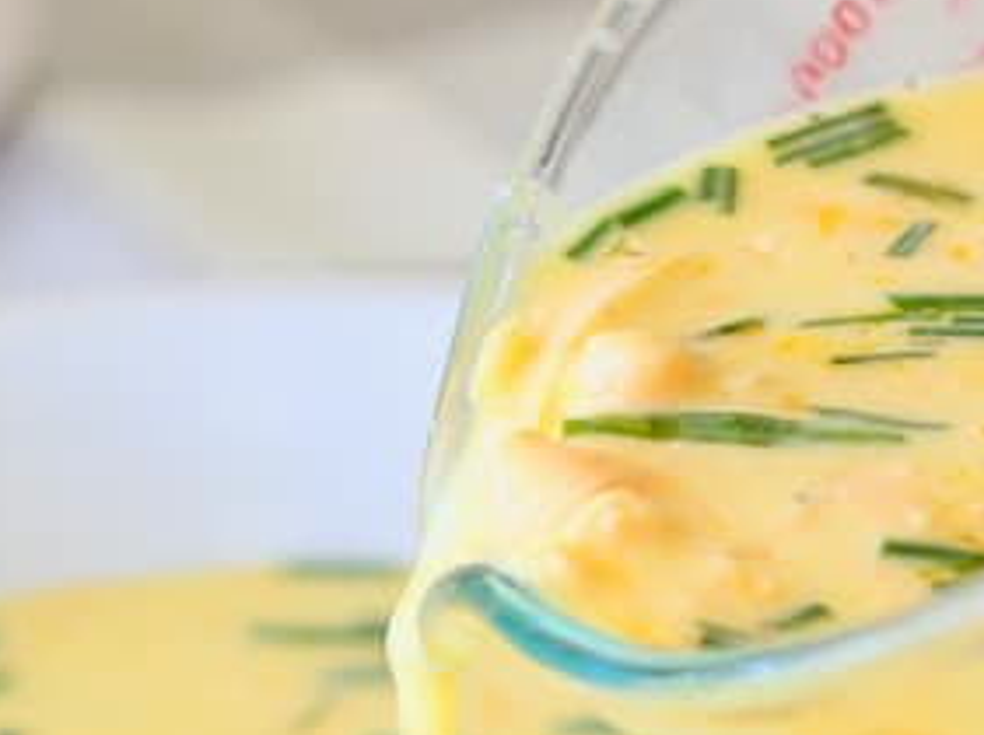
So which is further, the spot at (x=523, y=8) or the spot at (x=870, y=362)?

The farther one is the spot at (x=523, y=8).

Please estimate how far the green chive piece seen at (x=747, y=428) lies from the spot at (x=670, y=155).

I'd say 0.05 m.

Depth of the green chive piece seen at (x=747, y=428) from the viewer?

Maybe 0.51 m.

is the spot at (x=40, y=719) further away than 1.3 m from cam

No

